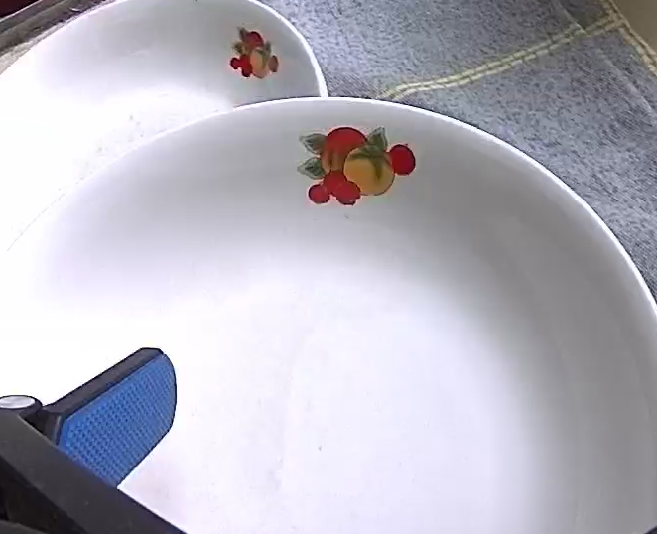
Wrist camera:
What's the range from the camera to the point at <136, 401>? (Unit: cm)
12.7 centimeters
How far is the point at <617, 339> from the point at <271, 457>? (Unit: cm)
7.9 centimeters
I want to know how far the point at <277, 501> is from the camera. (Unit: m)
0.155 meters
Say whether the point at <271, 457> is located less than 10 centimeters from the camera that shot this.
No
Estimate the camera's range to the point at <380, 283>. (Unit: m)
0.169 meters
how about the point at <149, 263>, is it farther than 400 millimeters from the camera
No
